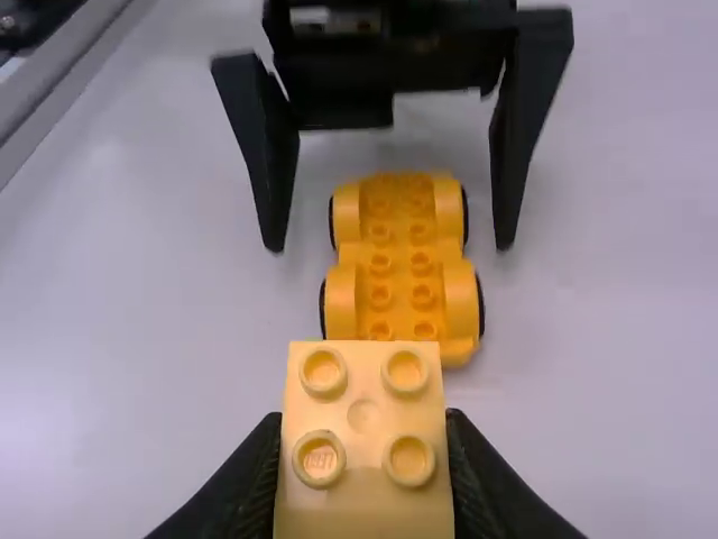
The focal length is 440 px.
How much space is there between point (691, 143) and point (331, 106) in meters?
0.192

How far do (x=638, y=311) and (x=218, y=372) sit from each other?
0.579 ft

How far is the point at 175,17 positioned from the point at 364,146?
286 millimetres

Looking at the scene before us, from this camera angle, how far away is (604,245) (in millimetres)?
200

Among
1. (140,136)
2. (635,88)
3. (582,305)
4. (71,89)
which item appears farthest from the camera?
(71,89)

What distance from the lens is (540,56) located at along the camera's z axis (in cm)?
16.0

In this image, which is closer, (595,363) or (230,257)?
(595,363)

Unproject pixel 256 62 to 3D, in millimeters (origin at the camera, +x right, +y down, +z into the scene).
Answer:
(-41, -84, 173)

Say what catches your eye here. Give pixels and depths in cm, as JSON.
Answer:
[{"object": "pale yellow block", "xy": [365, 450], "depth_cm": 8.5}]

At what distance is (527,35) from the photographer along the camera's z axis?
159 millimetres

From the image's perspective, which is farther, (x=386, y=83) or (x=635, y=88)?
(x=635, y=88)

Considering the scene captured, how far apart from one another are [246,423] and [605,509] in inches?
5.05

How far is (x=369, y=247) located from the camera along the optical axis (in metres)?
0.186

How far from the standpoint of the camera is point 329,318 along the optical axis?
163 millimetres

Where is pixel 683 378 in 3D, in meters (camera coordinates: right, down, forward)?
(0.120, 0.038, 0.161)

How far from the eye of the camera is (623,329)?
175mm

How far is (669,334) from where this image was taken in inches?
6.76

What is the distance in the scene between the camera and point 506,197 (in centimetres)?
17.2
